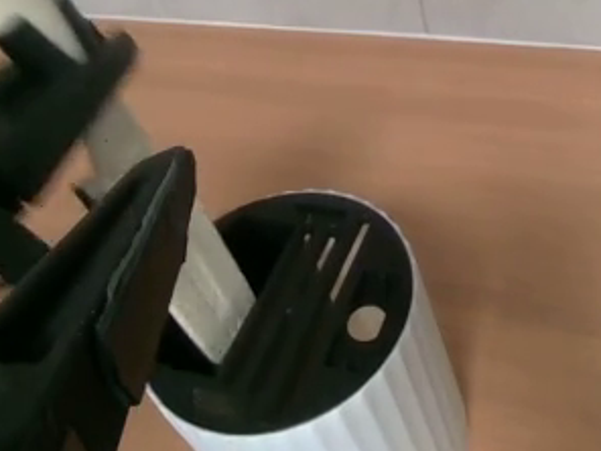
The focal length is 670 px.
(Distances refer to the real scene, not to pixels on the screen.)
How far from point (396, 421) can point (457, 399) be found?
104mm

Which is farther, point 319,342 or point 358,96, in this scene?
point 358,96

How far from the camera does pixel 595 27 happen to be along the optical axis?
66.4 centimetres

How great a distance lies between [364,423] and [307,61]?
617mm

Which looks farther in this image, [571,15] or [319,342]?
[571,15]

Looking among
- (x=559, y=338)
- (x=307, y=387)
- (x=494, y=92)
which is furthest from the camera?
(x=494, y=92)

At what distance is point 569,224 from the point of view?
0.574 meters

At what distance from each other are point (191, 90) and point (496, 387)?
583 millimetres

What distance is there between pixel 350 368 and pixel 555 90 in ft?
1.618

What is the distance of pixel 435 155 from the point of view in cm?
68.5

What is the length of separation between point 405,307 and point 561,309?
0.816ft

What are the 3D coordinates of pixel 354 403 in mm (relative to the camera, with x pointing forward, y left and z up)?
(312, -26, -82)

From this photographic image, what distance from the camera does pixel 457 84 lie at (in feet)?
2.448

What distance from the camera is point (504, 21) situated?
71.3cm

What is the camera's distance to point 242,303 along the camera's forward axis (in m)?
0.361

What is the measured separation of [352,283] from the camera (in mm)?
353

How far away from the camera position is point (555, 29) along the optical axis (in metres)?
0.689

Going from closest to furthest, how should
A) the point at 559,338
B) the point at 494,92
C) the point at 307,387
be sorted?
the point at 307,387
the point at 559,338
the point at 494,92

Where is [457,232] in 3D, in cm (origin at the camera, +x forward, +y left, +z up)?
(60.7, -14.7, -0.7)

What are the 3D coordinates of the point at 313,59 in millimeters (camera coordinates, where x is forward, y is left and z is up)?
(854, -19, 214)

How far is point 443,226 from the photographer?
2.020 feet

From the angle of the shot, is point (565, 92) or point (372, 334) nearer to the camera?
point (372, 334)

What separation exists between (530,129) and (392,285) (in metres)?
0.403
